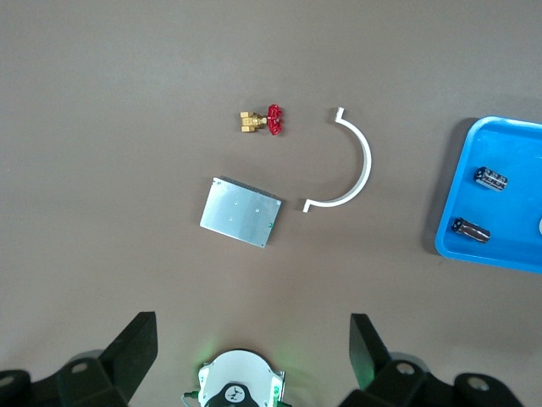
From the tips of the fingers, how far forward along the approach axis is the grey metal box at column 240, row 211?
A. 18.5 cm
B. 28.7 cm
C. 44.6 cm
D. 69.3 cm
-> C.
Which way should you move, and how far in each direction, so you point directly at the grey metal box?
A. left by 5.3 cm, then up by 1.5 cm
B. right by 5.3 cm, then up by 1.5 cm
-> A.
